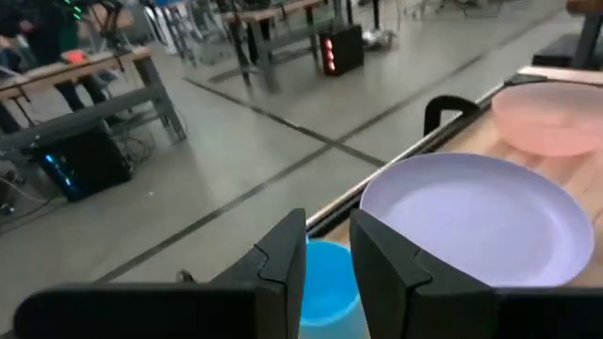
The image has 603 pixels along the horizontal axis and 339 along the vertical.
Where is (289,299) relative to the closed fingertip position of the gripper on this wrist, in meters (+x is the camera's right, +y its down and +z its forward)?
(-0.013, 0.010, -0.040)

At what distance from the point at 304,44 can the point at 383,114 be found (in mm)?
2329

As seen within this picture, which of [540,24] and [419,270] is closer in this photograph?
[419,270]

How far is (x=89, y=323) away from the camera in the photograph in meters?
0.04

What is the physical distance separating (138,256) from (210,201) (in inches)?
20.86

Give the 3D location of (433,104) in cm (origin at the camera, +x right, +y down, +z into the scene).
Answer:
(27.2, -14.1, 63.6)

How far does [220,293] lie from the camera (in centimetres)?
3.5

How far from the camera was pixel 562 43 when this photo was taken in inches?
72.07

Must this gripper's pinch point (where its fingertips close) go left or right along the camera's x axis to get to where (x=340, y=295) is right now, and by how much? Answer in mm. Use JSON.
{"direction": "right", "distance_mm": 27}

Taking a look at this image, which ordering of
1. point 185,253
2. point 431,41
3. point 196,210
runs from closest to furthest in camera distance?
point 185,253, point 196,210, point 431,41

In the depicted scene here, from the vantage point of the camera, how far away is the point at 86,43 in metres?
2.36

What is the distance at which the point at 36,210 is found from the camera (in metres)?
2.33

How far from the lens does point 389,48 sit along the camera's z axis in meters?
4.17

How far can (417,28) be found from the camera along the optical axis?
186.29 inches

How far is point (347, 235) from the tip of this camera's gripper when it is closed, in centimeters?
32.1

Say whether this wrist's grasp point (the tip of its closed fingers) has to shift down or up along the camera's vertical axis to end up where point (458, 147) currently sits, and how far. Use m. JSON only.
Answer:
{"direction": "up", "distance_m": 0.063}

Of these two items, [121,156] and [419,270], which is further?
[121,156]

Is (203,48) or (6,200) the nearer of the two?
(6,200)

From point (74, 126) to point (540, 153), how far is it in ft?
9.04

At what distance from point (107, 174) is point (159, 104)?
2.576ft

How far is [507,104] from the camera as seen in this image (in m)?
0.54

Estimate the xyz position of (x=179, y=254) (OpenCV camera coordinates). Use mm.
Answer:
(-684, 454, 1671)

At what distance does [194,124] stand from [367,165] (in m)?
1.99

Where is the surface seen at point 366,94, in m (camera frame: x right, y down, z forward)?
(0.618, -0.772, 3.027)

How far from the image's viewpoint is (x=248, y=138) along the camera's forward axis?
268.5cm

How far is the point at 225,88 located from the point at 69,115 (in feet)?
6.13

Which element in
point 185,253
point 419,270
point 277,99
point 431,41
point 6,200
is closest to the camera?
point 419,270
